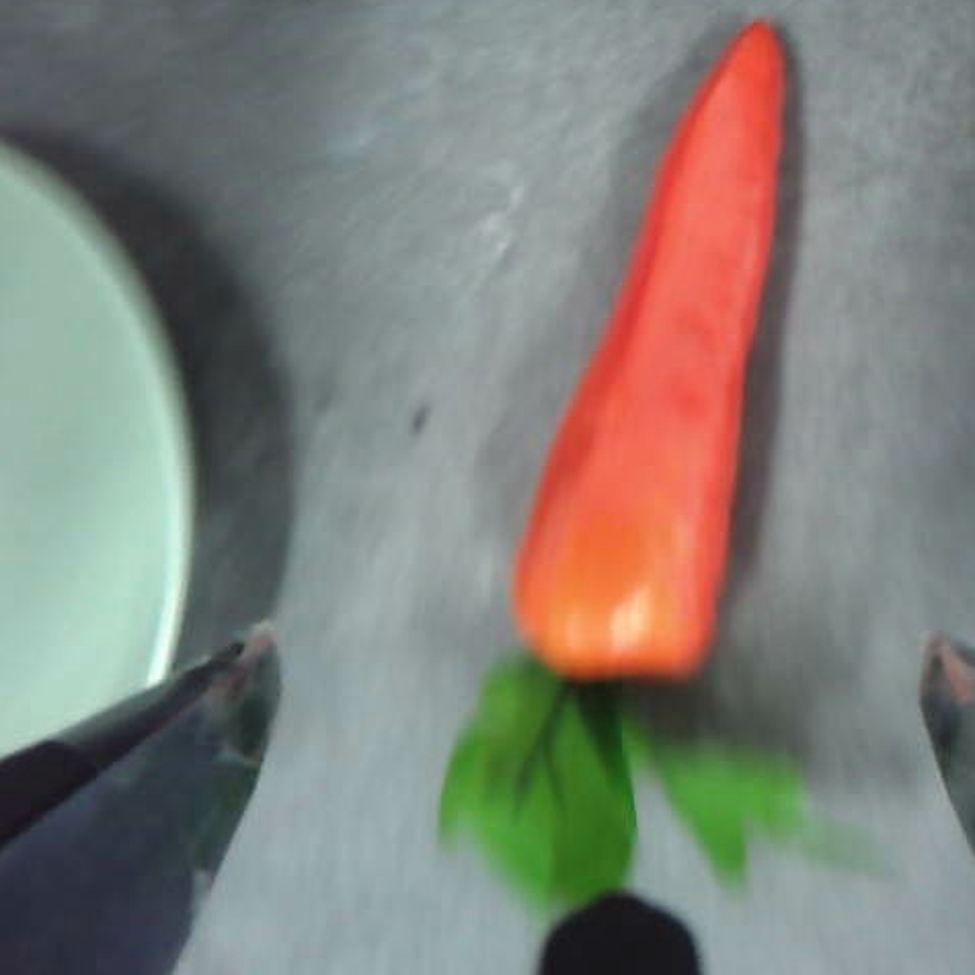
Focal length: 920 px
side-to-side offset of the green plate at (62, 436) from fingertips 13.4 cm to the left
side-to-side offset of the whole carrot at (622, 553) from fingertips 0.3 cm to the right
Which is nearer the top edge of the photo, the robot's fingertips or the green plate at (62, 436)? the green plate at (62, 436)
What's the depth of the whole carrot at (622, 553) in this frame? 17.1 cm
